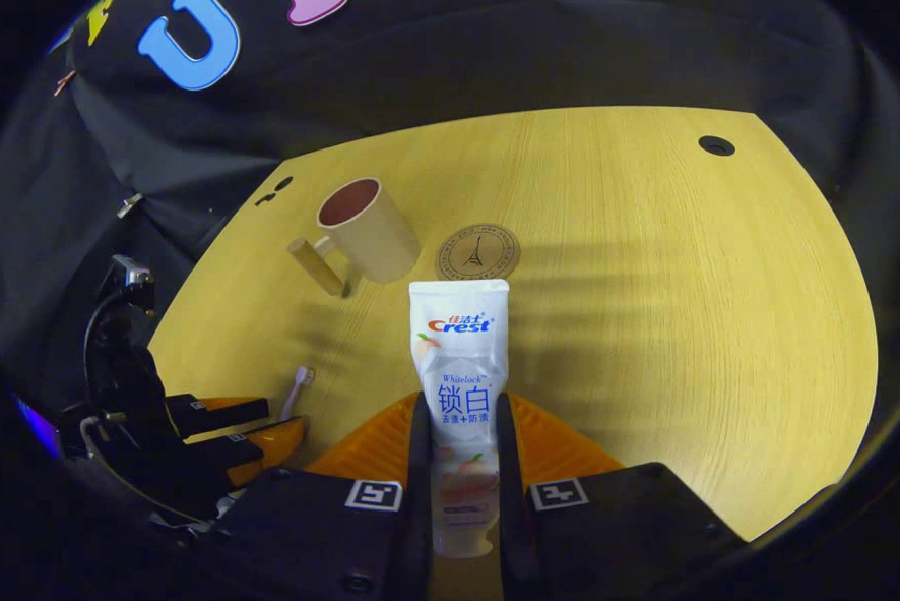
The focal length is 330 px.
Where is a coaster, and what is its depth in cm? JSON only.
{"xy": [478, 254], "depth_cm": 33.7}
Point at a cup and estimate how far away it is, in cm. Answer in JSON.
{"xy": [361, 221], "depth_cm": 29.8}
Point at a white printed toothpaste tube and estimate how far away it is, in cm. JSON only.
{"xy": [455, 307], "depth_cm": 13.1}
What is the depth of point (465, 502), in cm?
9.5
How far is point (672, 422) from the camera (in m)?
0.17
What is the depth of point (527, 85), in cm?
44.9
